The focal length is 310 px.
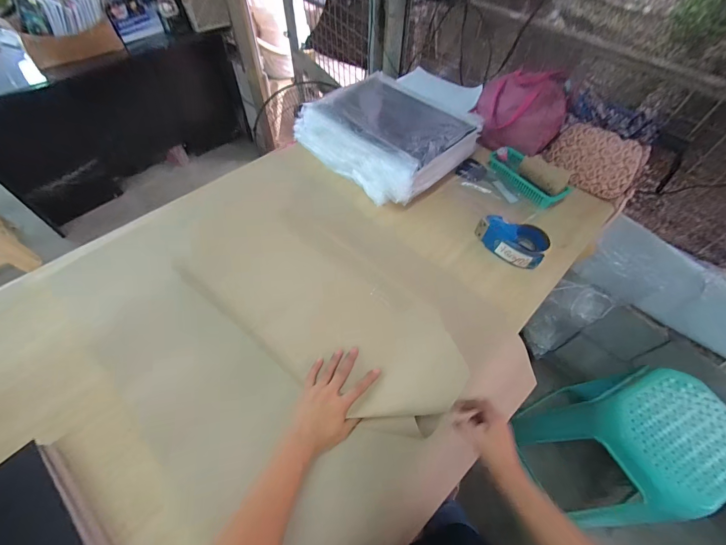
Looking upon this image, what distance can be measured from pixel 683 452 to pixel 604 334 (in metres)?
0.57

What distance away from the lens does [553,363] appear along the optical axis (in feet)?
5.12

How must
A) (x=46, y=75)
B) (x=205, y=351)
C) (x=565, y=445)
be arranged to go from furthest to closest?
1. (x=46, y=75)
2. (x=565, y=445)
3. (x=205, y=351)

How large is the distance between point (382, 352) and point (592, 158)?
0.82 meters

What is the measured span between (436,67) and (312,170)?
650 millimetres

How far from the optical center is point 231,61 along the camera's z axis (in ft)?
7.45

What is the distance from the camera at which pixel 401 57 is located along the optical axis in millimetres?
1206

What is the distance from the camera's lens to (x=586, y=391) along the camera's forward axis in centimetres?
147.8

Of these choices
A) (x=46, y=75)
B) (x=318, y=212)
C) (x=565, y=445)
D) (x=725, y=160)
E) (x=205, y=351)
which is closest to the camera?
(x=205, y=351)

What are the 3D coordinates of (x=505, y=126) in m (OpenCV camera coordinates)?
(0.432, -0.444, 0.947)

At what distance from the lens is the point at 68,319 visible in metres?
0.66

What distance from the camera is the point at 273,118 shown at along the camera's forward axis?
256.9 cm

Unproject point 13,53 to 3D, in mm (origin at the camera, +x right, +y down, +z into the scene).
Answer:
(-1941, -1215, 1733)

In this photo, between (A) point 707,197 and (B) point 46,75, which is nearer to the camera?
(A) point 707,197

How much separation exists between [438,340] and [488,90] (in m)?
0.88

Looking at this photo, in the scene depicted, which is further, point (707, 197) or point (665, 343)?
point (665, 343)

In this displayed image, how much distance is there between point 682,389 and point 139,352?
141.3cm

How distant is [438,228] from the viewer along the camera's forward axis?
32.29 inches

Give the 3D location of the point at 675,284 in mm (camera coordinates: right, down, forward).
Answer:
(963, 36, 962)

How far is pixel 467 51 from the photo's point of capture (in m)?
1.03

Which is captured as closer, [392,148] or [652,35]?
[392,148]

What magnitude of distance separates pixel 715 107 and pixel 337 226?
0.94 m

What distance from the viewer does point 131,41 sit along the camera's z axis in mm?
1867
